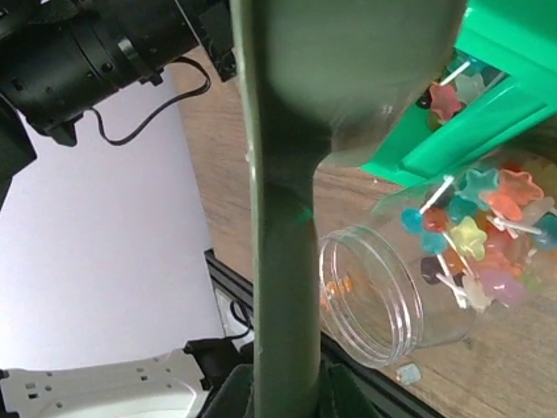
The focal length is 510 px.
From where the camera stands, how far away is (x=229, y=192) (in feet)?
2.257

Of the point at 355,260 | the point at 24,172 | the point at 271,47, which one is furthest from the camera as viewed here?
the point at 24,172

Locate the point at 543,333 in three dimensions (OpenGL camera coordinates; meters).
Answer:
(0.156, -0.073, -0.299)

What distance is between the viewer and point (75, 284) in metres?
0.798

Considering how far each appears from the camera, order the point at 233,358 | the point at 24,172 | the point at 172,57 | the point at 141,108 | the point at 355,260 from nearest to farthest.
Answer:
the point at 355,260, the point at 172,57, the point at 233,358, the point at 24,172, the point at 141,108

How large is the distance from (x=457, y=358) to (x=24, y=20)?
35.1cm

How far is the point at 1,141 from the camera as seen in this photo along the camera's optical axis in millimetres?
267

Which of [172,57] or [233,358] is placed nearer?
[172,57]

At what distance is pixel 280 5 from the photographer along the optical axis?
65 millimetres

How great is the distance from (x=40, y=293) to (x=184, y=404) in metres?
0.368

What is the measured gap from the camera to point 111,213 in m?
0.803

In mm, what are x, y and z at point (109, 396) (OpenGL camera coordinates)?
(-160, -177, -485)

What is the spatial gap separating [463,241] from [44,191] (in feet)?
2.206

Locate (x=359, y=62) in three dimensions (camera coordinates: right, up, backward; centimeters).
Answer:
(1.1, 2.0, -6.9)

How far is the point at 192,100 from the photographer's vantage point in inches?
27.69

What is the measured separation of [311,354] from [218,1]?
22.4cm

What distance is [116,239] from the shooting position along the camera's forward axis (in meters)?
0.815

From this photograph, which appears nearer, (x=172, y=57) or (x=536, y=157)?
(x=536, y=157)

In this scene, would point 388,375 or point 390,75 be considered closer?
point 390,75

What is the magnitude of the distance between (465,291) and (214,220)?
1.905 feet

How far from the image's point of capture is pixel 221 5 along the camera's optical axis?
25.6cm

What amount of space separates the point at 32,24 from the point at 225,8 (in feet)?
0.327

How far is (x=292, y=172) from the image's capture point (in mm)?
81
